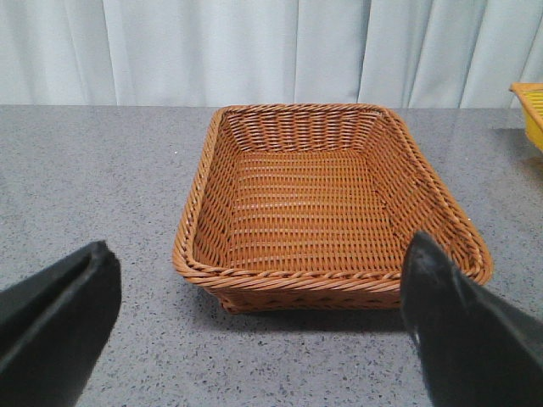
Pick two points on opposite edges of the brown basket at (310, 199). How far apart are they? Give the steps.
Actual size ≈ 24.4 cm
Opposite edges: (184, 210), (457, 203)
Apparent size = √((457 - 184)² + (210 - 203)²) = 273 px
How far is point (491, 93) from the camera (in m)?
0.754
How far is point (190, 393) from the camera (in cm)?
29.1
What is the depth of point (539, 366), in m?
0.063
